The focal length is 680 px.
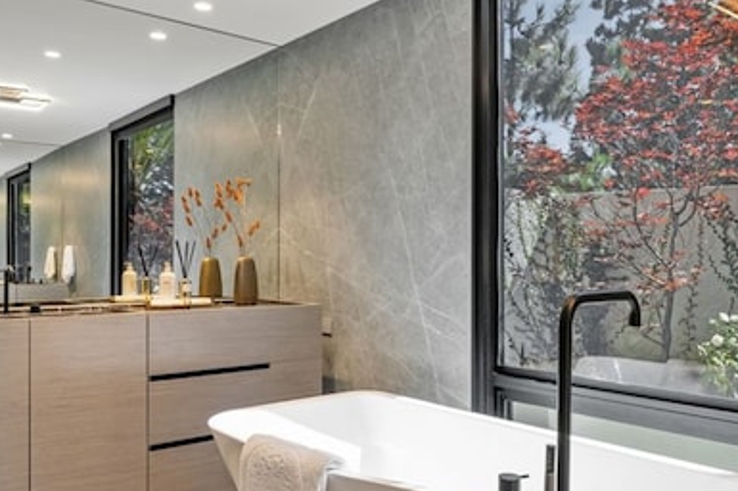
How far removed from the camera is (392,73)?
3482 mm

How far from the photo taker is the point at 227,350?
3.36 meters

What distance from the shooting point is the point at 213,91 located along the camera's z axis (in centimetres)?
390

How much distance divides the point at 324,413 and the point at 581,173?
1418 mm

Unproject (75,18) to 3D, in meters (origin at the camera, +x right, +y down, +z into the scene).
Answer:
(-1.43, -1.10, 3.31)

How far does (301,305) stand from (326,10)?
1579 millimetres

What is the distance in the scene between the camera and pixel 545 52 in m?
2.90

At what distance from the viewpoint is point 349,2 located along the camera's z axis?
354cm

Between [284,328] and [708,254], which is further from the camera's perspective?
[284,328]

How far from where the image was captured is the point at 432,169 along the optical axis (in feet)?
10.7

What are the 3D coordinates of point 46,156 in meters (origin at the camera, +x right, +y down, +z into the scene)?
(-1.55, -0.43, 3.24)

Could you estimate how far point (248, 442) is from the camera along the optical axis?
209cm

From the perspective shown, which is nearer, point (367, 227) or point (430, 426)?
point (430, 426)

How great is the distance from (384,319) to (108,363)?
4.44 ft

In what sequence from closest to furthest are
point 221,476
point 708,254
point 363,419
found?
point 708,254
point 363,419
point 221,476

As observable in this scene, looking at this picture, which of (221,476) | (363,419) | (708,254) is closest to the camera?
(708,254)

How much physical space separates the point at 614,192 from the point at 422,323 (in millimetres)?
1128

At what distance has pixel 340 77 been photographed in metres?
3.82

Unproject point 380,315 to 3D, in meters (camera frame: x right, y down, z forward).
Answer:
(0.06, 0.37, 3.52)

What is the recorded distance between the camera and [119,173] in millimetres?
3505

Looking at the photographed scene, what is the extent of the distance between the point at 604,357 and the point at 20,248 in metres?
2.59

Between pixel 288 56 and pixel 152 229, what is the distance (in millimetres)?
1351
